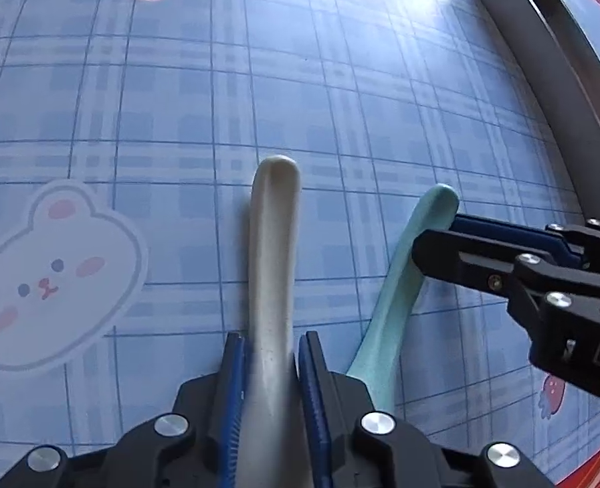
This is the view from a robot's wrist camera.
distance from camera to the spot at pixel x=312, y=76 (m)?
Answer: Roughly 0.173 m.
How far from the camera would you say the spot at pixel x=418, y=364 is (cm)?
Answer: 15.7 cm.
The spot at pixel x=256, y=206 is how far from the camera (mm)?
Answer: About 138 mm from the camera.
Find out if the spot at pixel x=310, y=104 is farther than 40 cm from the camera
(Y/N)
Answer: N
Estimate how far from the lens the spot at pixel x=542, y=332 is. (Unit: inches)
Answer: That's 3.5 in.
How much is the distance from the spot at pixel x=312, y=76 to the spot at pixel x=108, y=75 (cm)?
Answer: Looks like 8.7 cm.
